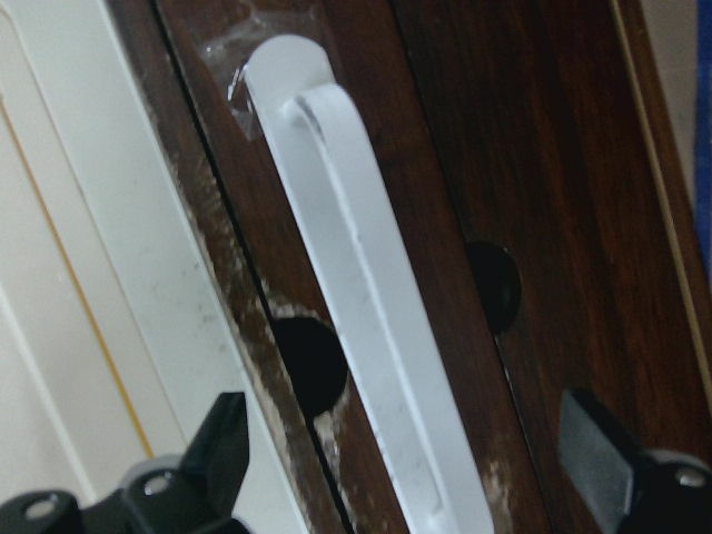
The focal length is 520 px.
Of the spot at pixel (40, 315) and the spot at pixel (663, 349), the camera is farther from the spot at pixel (663, 349).
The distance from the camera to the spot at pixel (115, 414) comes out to 16.9 cm.
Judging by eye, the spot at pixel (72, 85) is 15.9 cm from the camera.
